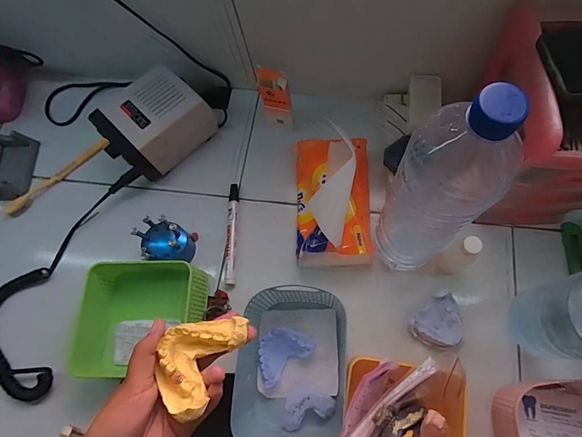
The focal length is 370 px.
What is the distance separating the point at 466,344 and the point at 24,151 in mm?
706

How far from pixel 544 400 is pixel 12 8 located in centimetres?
90.2

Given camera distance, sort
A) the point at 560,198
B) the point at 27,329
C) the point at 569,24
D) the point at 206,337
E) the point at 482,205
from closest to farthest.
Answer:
the point at 482,205 → the point at 206,337 → the point at 569,24 → the point at 560,198 → the point at 27,329

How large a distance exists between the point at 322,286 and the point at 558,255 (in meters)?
0.33

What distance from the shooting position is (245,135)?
58.6 cm

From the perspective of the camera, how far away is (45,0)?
61.5cm

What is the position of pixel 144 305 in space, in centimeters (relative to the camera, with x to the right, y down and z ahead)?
(-20.4, 12.3, 54.5)

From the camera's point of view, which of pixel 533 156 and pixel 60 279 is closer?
pixel 533 156

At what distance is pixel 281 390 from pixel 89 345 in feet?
0.77

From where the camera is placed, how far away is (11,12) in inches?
23.68

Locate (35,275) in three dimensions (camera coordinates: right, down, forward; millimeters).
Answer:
(-345, 78, 541)

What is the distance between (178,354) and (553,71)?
41.7cm

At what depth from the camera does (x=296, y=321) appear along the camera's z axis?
481 mm

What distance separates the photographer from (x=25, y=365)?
0.50 meters

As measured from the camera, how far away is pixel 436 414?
1.208 feet

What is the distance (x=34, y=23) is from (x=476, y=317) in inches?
31.76

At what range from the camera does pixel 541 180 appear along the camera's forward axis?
0.38 meters

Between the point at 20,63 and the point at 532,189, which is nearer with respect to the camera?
the point at 532,189

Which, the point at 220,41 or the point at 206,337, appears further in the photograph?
the point at 220,41

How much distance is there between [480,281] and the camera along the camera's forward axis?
48.6 centimetres

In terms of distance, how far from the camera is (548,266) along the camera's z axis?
46.8 centimetres

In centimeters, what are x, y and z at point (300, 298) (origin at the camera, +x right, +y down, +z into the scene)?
(1.4, 10.4, 48.3)

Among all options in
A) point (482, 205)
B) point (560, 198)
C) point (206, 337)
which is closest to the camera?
point (482, 205)
